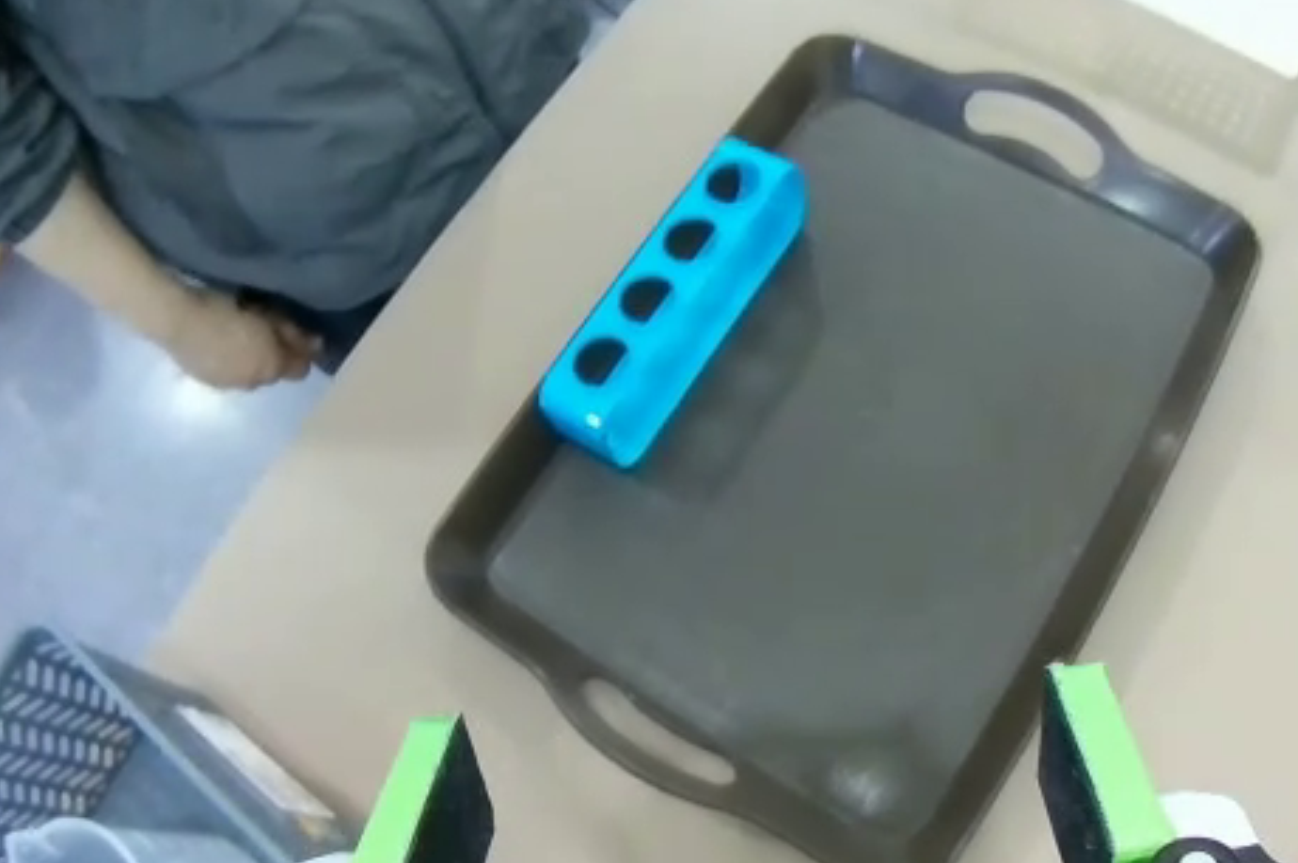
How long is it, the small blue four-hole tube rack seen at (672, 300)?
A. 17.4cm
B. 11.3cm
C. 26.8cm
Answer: A
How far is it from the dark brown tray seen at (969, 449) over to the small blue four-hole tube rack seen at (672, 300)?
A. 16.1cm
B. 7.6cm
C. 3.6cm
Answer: A
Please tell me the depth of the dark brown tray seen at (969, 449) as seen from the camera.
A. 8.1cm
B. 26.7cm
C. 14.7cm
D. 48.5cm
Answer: D
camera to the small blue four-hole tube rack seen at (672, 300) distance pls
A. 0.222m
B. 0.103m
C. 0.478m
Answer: C
